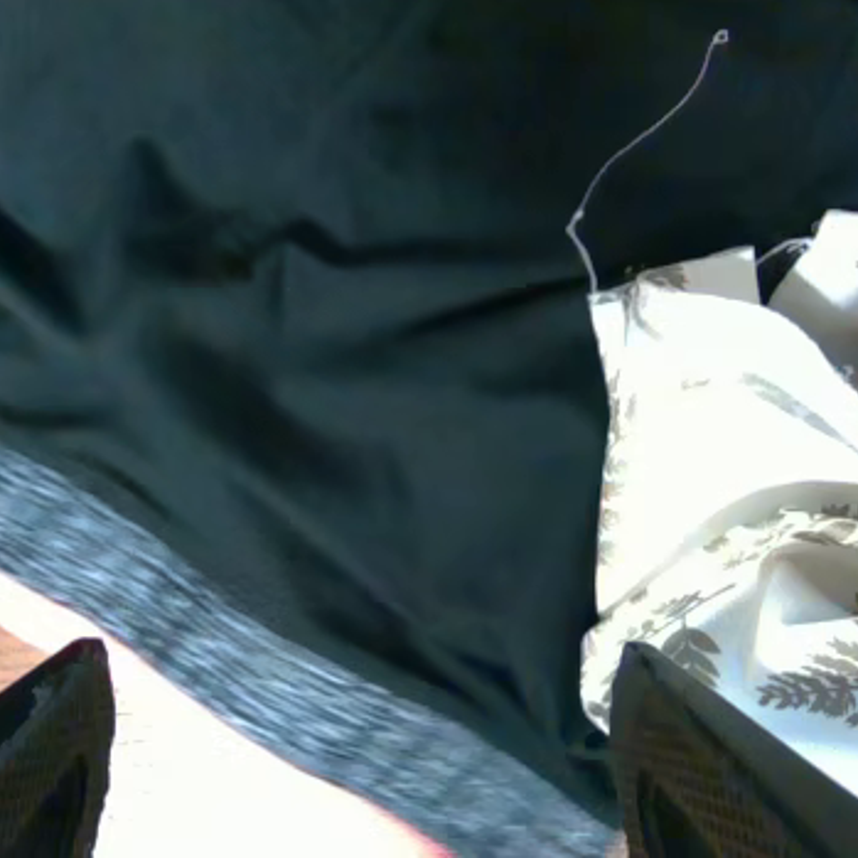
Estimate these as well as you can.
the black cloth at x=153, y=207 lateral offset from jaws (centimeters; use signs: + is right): -7
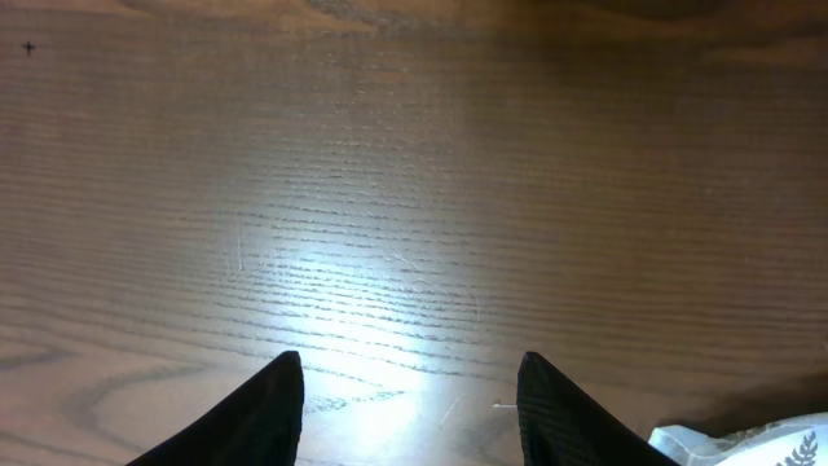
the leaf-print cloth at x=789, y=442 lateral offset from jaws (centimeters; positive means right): 18
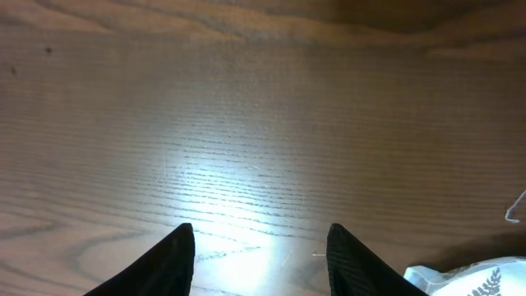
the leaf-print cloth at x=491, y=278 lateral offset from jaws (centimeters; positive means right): 19
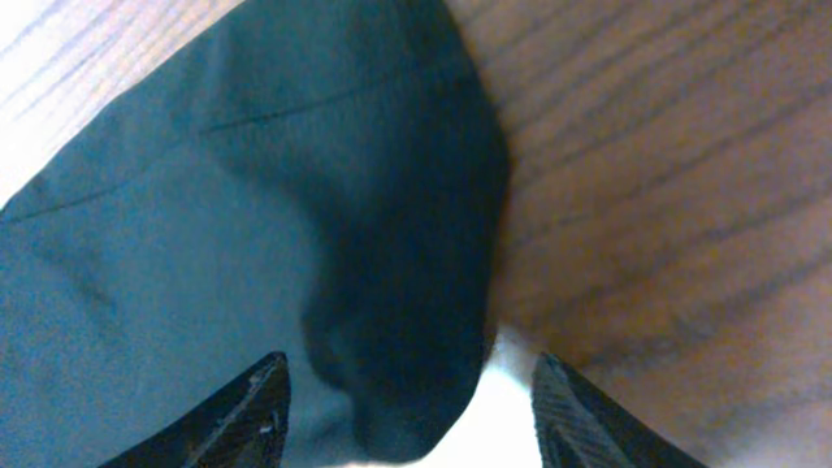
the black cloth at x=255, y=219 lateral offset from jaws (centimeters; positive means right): -5
